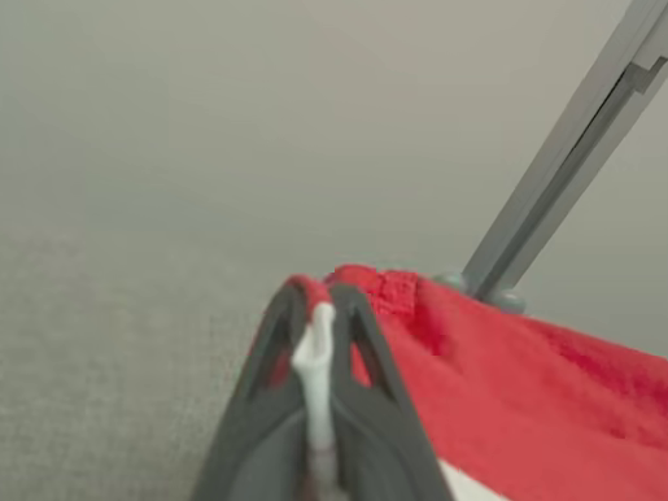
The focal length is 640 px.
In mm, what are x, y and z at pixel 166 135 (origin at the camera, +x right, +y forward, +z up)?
(-149, 569, 101)

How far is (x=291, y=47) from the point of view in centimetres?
52.7

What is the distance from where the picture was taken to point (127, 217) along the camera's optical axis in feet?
1.973

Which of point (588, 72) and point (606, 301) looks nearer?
point (588, 72)

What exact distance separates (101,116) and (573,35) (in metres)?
0.405

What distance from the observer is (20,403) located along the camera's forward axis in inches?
8.25

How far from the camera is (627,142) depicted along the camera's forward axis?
0.579m

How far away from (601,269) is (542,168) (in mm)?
142

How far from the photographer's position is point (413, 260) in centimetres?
63.9

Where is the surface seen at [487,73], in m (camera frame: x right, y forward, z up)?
(0.128, 0.537, 0.148)

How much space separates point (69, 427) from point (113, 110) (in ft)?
1.328

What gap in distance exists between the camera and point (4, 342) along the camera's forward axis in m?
0.230

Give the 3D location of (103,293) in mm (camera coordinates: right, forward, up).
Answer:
(-100, 275, -19)

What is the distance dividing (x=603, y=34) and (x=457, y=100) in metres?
0.127

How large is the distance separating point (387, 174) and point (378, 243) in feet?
0.246

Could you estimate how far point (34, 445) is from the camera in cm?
19.9

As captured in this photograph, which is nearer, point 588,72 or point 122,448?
point 122,448

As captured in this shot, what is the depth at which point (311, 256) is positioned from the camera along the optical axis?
63.2 cm

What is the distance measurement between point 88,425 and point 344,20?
399mm

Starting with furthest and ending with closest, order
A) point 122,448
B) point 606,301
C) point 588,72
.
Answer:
point 606,301, point 588,72, point 122,448

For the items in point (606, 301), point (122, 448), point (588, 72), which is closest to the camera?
point (122, 448)

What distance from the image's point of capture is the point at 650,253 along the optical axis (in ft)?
2.104
